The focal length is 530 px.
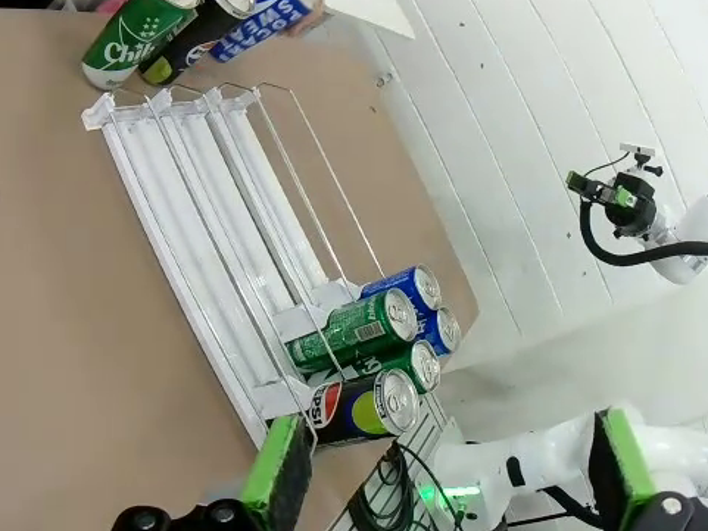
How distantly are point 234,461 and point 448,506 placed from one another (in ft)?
1.907

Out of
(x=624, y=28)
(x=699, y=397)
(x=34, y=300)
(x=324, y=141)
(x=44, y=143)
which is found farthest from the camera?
(x=699, y=397)

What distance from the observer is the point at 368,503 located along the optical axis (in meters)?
0.778

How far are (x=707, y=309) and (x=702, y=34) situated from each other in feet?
3.021

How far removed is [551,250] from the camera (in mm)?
1774

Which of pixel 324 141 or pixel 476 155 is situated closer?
pixel 324 141

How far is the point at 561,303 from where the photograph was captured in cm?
180.0

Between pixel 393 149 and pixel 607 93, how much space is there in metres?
0.991

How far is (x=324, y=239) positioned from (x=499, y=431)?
5.398 feet

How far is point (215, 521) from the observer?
10.1 centimetres

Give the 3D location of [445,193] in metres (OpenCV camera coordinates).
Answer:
(0.327, -0.259, 1.888)

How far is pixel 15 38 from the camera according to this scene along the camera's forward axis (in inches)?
15.22

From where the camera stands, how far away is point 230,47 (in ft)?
1.803

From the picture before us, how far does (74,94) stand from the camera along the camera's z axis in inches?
16.97

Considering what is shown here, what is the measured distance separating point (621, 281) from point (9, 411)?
1785 mm

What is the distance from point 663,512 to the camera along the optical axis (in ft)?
0.258

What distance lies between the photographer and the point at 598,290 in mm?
1718

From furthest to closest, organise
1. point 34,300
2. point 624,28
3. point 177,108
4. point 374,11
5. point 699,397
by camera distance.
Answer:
1. point 699,397
2. point 624,28
3. point 374,11
4. point 177,108
5. point 34,300

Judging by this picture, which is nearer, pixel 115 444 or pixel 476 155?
pixel 115 444

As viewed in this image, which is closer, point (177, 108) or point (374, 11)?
point (177, 108)

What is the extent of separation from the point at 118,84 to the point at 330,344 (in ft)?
1.079

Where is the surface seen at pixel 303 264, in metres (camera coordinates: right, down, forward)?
(-0.059, -0.002, 0.625)

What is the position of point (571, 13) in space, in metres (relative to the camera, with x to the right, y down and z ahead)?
(0.714, -0.830, 1.524)
